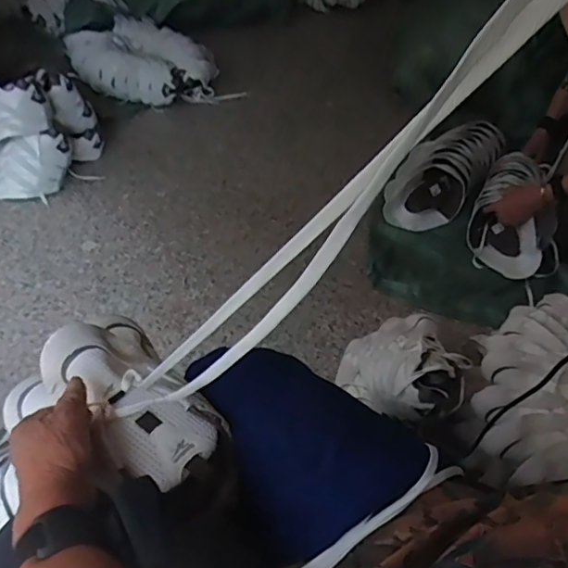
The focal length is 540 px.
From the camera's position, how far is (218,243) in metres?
1.372

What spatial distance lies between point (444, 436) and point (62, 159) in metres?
1.129

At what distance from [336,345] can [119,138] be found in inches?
39.07

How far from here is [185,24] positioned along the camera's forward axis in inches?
79.65

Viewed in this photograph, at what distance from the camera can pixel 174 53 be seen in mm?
1882

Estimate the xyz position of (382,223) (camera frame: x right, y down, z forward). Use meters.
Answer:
(0.261, -0.157, 1.424)

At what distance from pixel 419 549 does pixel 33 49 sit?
92.65 inches

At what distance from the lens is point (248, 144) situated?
1.763m

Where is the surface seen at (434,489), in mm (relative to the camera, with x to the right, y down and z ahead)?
(127, 173, 436)

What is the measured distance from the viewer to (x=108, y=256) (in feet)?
4.255

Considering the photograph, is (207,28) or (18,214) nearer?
(18,214)

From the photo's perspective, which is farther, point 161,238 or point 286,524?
point 161,238

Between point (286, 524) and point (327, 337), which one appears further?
point (327, 337)

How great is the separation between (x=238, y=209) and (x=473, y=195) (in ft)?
2.130

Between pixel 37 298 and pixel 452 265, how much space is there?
0.981m

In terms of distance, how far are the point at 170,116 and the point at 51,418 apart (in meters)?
1.534

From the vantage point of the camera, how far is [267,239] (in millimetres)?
1406

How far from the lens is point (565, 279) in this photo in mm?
1249

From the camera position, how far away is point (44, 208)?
4.668ft

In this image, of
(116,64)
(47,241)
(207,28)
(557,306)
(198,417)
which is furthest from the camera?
(207,28)

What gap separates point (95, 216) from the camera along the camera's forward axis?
140.9 centimetres

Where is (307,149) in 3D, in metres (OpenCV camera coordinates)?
(0.075, -0.410, 1.697)

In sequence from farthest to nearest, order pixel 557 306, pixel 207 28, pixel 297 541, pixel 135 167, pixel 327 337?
pixel 207 28, pixel 135 167, pixel 327 337, pixel 557 306, pixel 297 541
